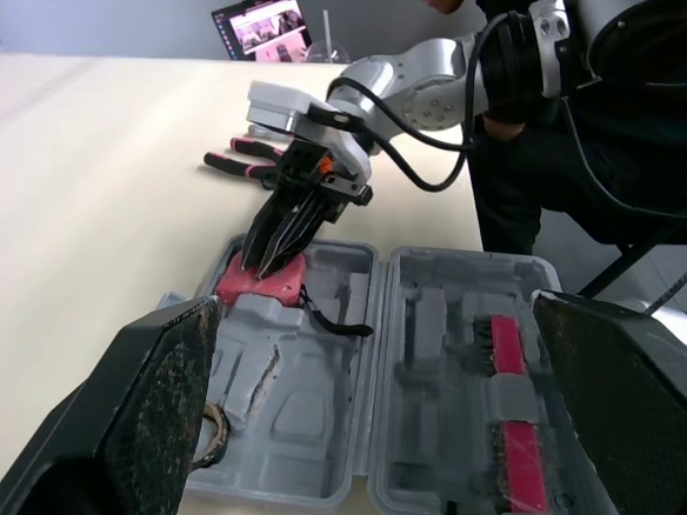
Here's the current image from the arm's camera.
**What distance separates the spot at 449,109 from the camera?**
Close to 33.1 centimetres.

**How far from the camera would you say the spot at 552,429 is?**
It's about 24.6 centimetres away.

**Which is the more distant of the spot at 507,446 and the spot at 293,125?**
The more distant is the spot at 293,125.

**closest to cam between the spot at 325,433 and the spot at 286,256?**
Going with the spot at 325,433.

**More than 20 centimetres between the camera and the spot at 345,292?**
Yes

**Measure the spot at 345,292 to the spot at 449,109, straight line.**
I'd say 14.8 centimetres.

